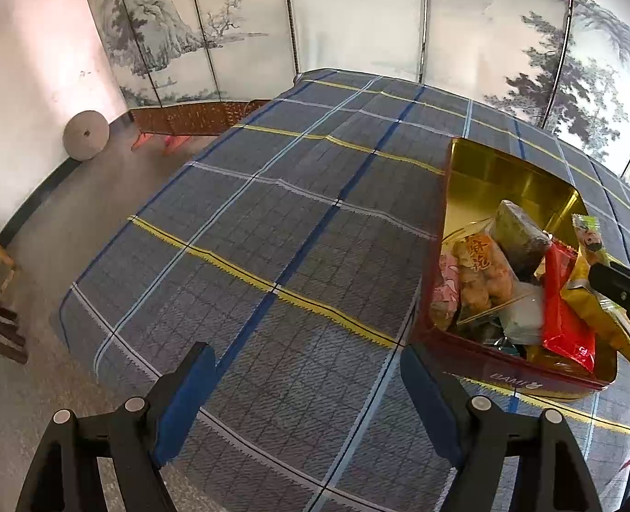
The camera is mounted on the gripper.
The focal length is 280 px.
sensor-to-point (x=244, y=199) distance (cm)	28.4
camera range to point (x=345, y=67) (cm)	92.6
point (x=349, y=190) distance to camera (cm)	28.3
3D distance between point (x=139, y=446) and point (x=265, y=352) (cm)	13.8
